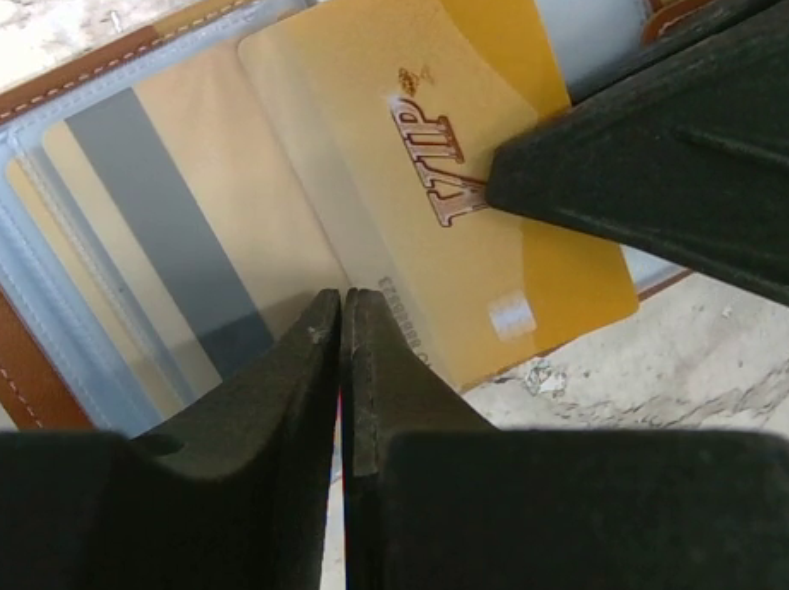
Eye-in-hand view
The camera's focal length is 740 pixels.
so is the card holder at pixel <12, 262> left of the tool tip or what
yes
